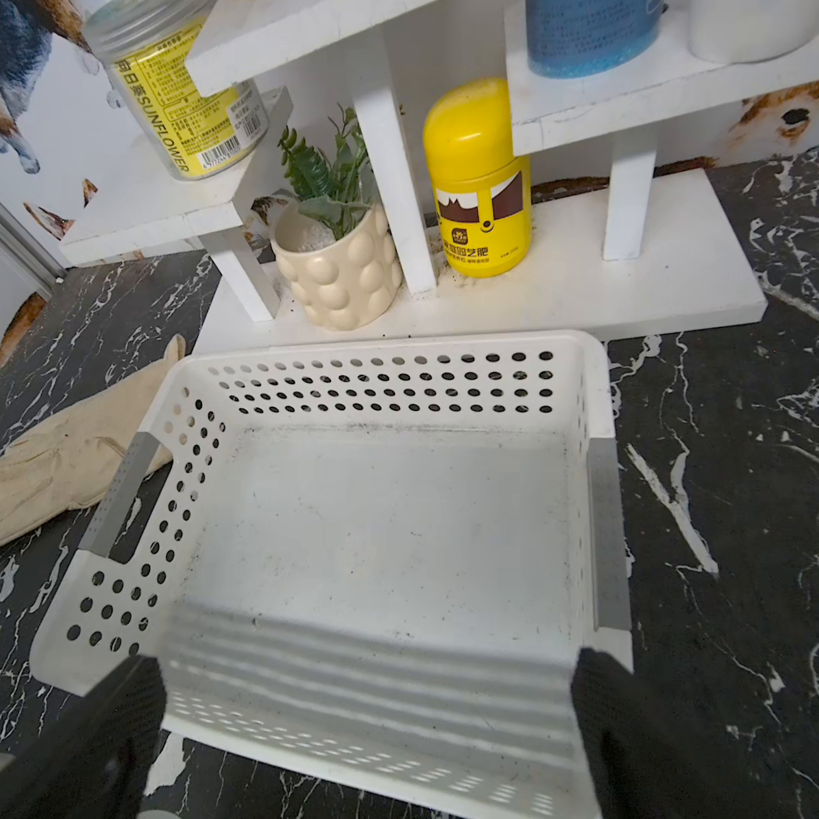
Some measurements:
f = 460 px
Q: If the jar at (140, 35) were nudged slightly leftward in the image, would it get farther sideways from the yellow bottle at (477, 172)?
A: yes
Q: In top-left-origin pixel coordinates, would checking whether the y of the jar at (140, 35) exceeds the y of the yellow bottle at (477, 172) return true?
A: no
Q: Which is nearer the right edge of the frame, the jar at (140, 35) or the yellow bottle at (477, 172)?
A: the yellow bottle
